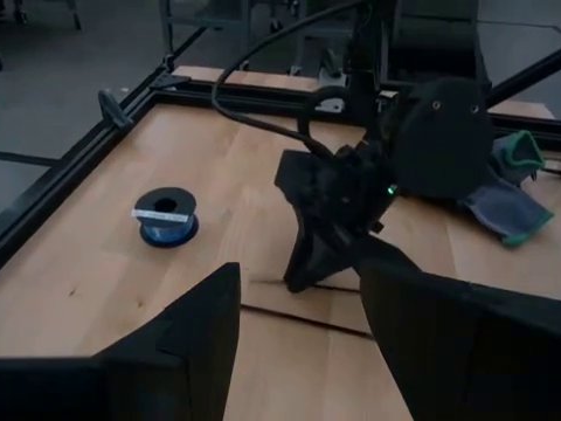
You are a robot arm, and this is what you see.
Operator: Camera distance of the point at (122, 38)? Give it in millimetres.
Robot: That's 3220 millimetres.
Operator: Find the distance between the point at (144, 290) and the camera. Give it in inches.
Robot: Approximately 14.4 inches.
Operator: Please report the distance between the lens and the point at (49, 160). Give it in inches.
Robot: About 73.5 inches from the camera.
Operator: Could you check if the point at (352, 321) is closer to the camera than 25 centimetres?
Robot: nope
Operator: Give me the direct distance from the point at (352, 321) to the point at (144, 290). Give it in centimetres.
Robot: roughly 20.2 centimetres
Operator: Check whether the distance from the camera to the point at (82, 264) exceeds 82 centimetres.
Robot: nope
